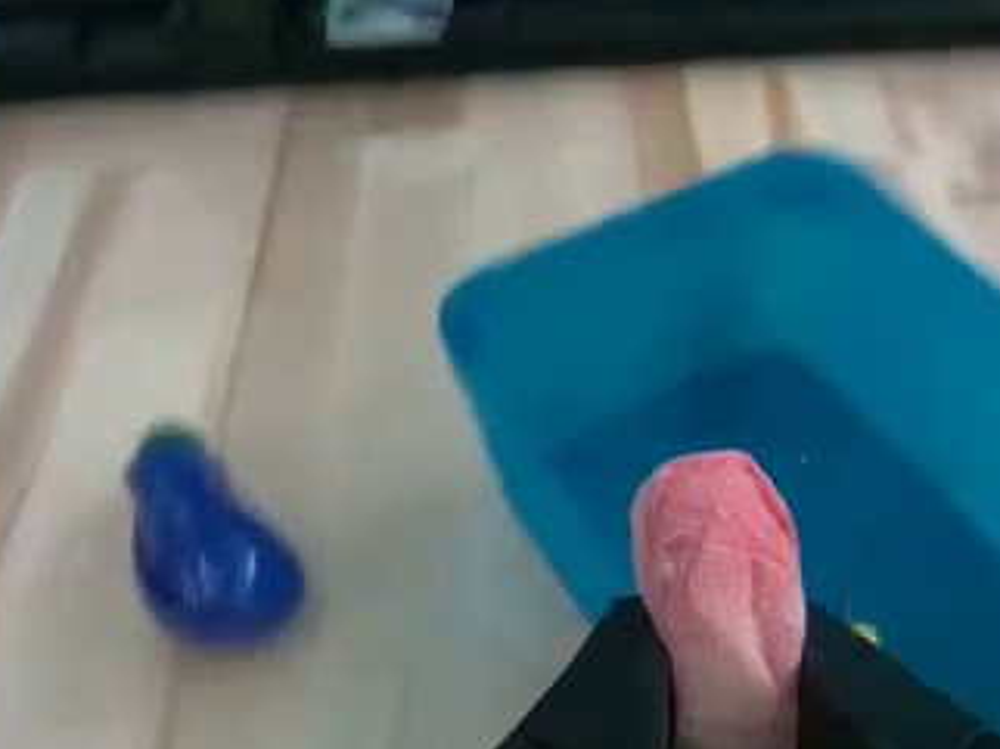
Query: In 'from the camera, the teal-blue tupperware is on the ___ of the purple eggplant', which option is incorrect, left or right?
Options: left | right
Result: left
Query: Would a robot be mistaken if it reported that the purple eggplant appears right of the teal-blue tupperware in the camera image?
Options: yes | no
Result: yes
